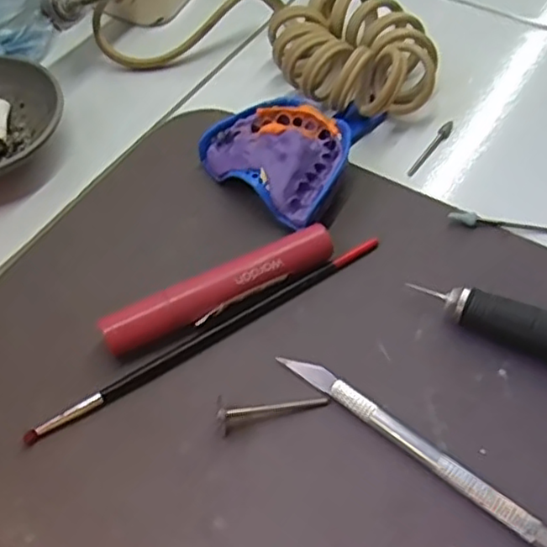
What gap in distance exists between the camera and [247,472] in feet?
0.79

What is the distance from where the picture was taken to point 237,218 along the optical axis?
1.018ft

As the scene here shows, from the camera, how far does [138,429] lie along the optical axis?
249 mm

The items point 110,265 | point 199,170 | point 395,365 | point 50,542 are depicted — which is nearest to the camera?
point 50,542

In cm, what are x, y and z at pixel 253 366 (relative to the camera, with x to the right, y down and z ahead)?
(-0.8, 3.9, 26.5)

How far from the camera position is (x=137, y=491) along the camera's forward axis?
0.778 feet

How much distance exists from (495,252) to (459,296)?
0.04 metres

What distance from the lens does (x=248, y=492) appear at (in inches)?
9.25

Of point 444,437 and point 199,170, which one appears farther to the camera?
point 199,170

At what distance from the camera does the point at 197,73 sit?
387 mm

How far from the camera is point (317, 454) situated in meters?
0.24

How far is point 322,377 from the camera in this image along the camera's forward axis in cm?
25.9

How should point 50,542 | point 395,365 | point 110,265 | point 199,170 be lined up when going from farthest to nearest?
point 199,170
point 110,265
point 395,365
point 50,542

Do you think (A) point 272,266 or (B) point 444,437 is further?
(A) point 272,266

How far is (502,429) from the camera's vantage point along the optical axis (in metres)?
0.25

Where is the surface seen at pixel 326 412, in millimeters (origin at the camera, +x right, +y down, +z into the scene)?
(21, 55, 254)

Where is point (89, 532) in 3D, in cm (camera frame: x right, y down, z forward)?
(-6.7, 9.4, 23.0)

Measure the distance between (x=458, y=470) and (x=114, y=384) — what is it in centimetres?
13.7

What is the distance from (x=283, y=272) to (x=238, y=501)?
0.10 metres

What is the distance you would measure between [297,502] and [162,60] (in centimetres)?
27.1

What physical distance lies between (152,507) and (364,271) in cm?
13.7

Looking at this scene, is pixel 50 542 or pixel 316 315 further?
pixel 316 315

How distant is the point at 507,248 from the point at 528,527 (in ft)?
0.42
